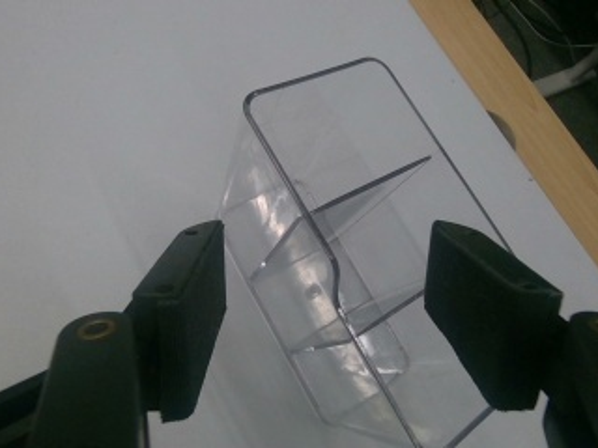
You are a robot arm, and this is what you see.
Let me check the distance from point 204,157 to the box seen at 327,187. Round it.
Roughly 8 cm.

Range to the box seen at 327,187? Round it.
It's 25 cm away.

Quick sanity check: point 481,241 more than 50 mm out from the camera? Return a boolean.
True

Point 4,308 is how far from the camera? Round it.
Around 18 cm.

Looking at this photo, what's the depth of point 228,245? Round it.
22 cm.

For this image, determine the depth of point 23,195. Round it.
It's 19 cm away.

